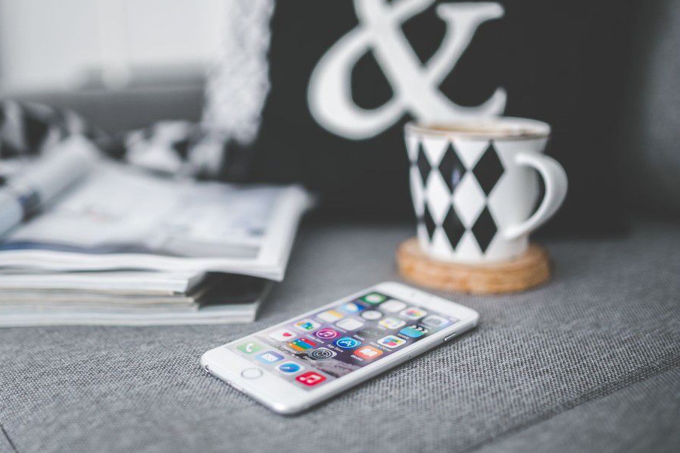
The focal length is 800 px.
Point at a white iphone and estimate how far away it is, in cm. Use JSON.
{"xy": [337, 346], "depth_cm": 40.7}
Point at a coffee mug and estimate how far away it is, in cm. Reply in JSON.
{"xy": [481, 186], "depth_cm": 47.7}
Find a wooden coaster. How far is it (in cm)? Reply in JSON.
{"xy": [473, 274], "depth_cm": 47.8}
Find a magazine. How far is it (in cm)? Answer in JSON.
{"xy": [112, 250], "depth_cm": 47.9}
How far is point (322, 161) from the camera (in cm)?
60.8
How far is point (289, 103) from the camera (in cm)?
61.1
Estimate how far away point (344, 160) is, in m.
0.602
